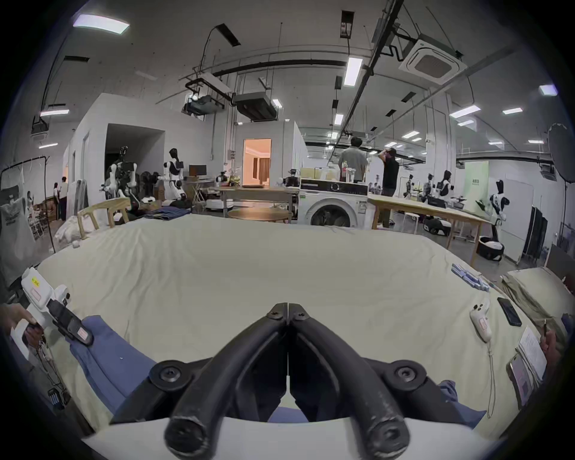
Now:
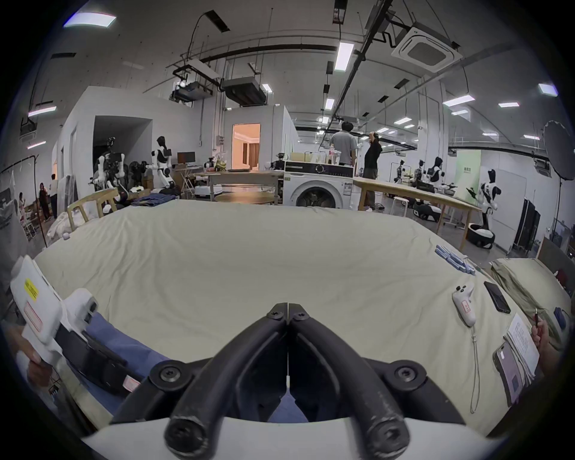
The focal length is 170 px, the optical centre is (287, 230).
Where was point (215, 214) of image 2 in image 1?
[233, 232]
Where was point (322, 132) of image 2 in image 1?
[331, 147]
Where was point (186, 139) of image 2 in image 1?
[198, 152]
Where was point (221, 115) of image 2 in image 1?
[233, 129]
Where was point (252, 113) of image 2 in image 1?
[263, 128]
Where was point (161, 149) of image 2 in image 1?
[173, 161]
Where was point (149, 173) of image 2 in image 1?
[160, 184]
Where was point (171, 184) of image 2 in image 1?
[183, 196]
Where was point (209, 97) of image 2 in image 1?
[221, 111]
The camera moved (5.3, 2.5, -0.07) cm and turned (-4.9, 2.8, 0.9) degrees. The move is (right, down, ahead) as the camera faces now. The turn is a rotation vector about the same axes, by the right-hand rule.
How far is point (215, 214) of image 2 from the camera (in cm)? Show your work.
In image 1: (233, 232)
Lens distortion: small
Corrected for the turn = (233, 232) rotated by (4.9, -2.8, -0.9) degrees = (223, 218)
Shift in x = 223 - 215 = 8 px, too small to triangulate
Depth by eye: about 78.4 cm
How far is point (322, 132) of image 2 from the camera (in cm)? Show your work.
In image 1: (331, 147)
Lens distortion: too large to triangulate
Depth by eye: about 684.0 cm
